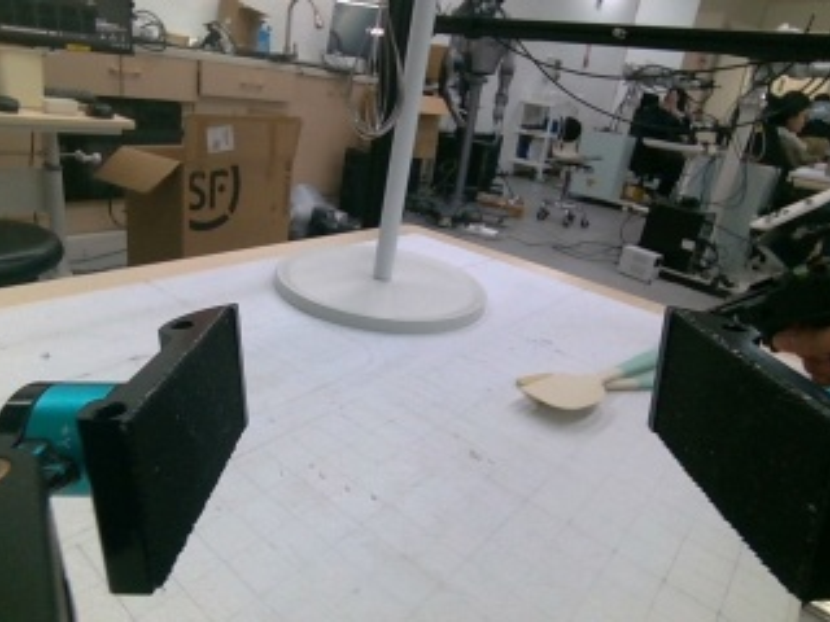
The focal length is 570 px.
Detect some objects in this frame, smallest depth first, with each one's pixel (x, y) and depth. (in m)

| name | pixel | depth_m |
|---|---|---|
| beige spatula | [553, 390] | 0.399 |
| white round stand | [338, 286] | 0.521 |
| cardboard box | [226, 187] | 1.863 |
| black computer tower | [678, 234] | 3.058 |
| black computer tower | [364, 182] | 3.313 |
| cardboard box | [431, 110] | 3.411 |
| black computer tower | [481, 174] | 3.974 |
| black office chair | [564, 151] | 4.773 |

